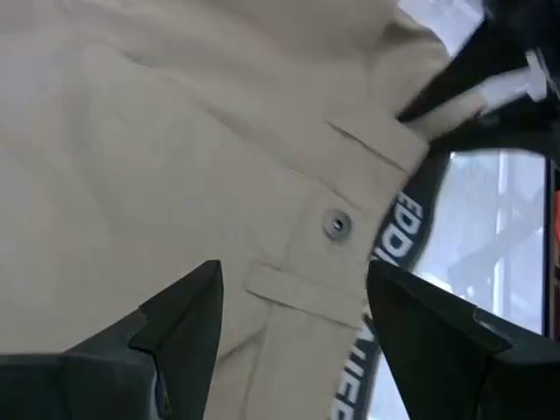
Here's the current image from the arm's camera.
distance the spot at pixel [232, 90] and the button at [337, 225]
Report lengths in centimeters.

Around 10.4 centimetres

What's the 3D distance the spot at pixel [158, 305] to the spot at pixel [516, 217] in centimeters?

Around 36.1 centimetres

dist the spot at pixel [261, 166] to the spot at pixel [322, 345] in centimeters?

Around 10.6 centimetres

